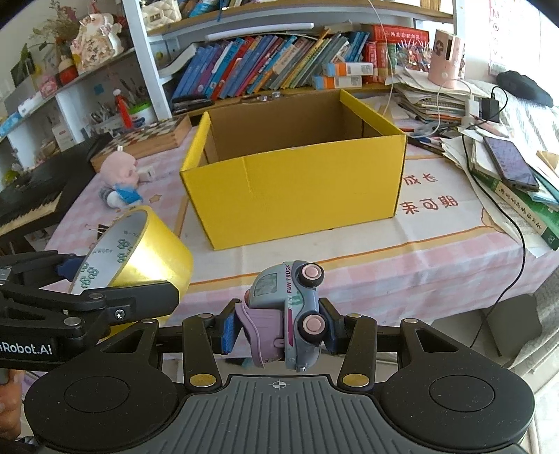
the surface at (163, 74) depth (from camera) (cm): 59.9
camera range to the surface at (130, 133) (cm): 65.5
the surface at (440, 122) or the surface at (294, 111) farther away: surface at (440, 122)
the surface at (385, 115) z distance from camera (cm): 57.2
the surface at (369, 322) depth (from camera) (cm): 9.0
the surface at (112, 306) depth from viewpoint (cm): 9.5
